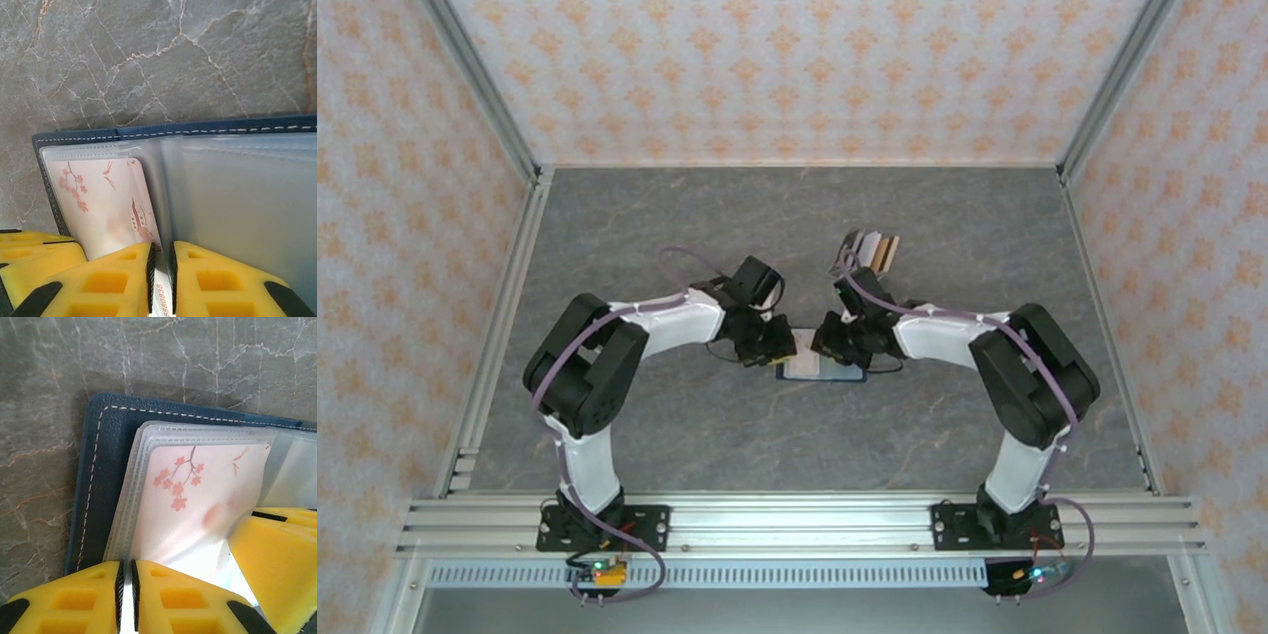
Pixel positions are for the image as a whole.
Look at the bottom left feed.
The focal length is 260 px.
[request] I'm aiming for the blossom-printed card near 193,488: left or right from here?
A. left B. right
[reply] B.
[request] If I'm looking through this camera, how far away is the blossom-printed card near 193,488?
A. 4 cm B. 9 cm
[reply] B.
